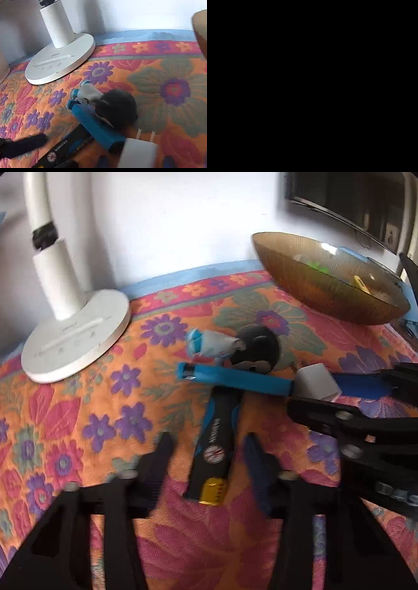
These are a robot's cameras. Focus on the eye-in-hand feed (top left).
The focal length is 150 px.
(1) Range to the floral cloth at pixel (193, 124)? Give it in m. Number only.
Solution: 0.125
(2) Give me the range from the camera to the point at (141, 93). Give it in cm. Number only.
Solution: 17.3
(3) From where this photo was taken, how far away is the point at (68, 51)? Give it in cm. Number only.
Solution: 28.0
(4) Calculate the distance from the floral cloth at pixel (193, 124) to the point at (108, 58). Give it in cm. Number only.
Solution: 16.7
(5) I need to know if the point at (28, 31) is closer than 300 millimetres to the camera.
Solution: no
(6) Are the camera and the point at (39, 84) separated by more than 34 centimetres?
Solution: no
